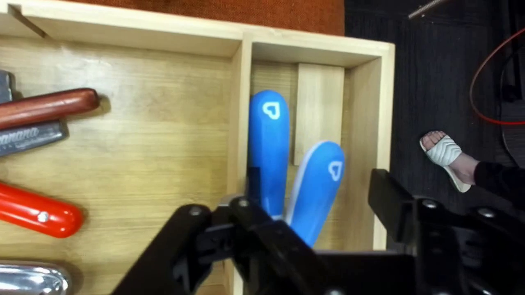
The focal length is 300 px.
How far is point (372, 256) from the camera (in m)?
0.10
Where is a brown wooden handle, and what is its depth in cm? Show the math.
Pixel: (49, 107)
Opposite edges: (46, 94), (50, 120)
Apparent size = √((50 − 46)² + (120 − 94)²) = 26 px
Real size ≈ 1.3 cm
Distance = focal length × real size ÷ apparent size = 300 × 1.3 ÷ 26 = 15.0 cm
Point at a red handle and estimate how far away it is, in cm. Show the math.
Pixel: (37, 211)
Opposite edges: (33, 230), (43, 195)
Apparent size = √((43 − 33)² + (230 − 195)²) = 36 px
Real size ≈ 1.9 cm
Distance = focal length × real size ÷ apparent size = 300 × 1.9 ÷ 36 = 15.8 cm
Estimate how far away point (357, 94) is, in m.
0.19
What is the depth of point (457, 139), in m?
1.05
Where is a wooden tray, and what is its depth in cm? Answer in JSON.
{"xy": [385, 102], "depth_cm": 17.3}
